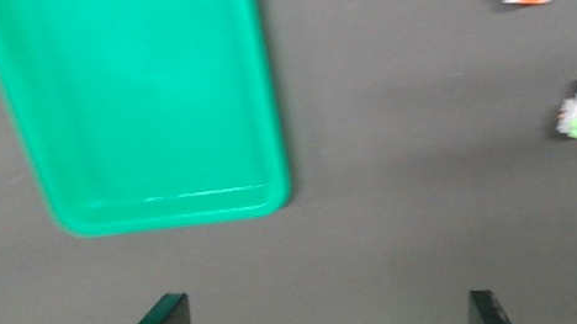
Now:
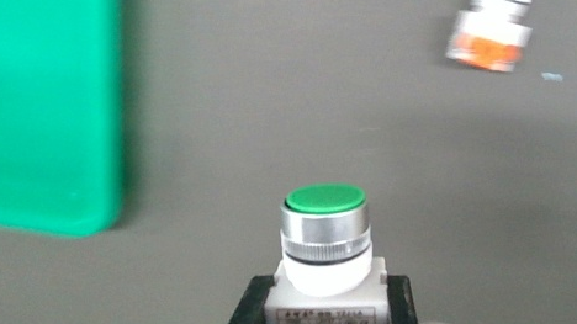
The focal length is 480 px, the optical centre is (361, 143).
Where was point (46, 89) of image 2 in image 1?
[214, 114]
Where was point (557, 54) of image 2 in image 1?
out of view
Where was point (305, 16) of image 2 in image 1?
[392, 5]
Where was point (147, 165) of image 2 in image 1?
[299, 150]
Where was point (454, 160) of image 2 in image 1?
[525, 79]
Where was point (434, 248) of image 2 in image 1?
[526, 150]
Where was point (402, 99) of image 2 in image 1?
[476, 44]
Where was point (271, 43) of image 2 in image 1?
[372, 32]
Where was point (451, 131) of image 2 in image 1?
[518, 58]
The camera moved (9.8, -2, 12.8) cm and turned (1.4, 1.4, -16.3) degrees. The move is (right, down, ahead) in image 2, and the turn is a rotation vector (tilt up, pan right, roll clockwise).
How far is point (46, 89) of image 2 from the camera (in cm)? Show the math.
Match in image 1: (214, 114)
Lens distortion: small
Corrected for the turn = (214, 114) rotated by (-1.4, -1.4, 16.3) degrees = (214, 83)
Disparity in x = 214 - 46 = 168 px
Pixels from centre = 214 - 361 = -147 px
Depth = (focal length * move right - pixels from centre * move ahead) / disparity = (480 * 9.8 - (-147) * 12.8) / 168 = (4704 - (-1881.6)) / 168 = 6585.6 / 168 = 39.2 cm
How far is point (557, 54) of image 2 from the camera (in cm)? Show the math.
Match in image 1: out of view, so can't triangulate
Depth by eye ≈ 35.8 cm
